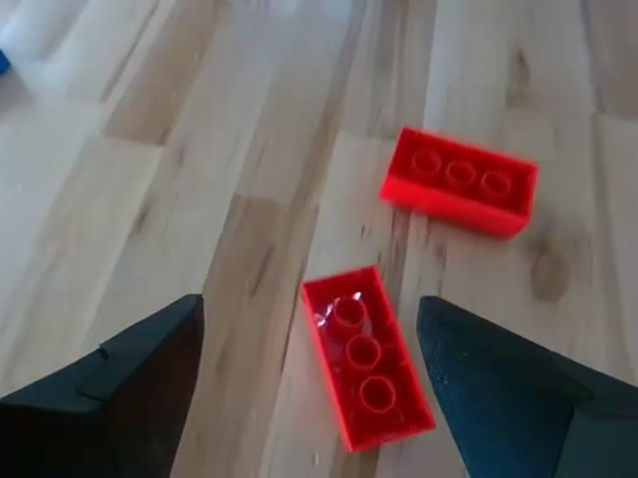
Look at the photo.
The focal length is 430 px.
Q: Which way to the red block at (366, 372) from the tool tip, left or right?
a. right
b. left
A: a.
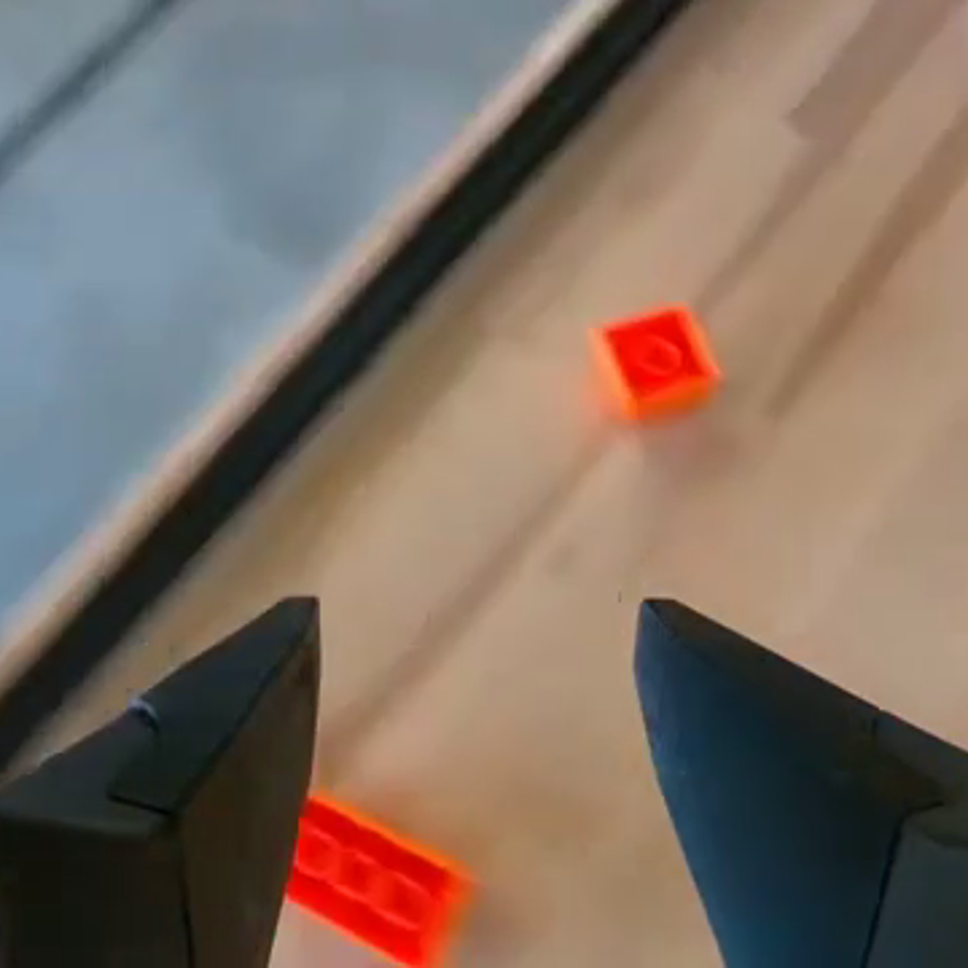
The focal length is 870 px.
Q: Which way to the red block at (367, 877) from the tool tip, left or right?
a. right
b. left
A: b.
